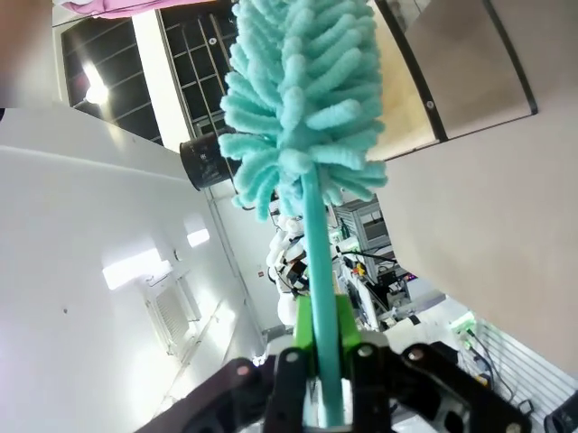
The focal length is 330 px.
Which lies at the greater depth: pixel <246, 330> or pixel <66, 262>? pixel <246, 330>
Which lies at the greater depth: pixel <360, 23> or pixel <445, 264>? pixel <445, 264>
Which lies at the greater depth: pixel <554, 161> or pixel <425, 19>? pixel <425, 19>
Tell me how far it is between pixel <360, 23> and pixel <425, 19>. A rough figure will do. 410 mm
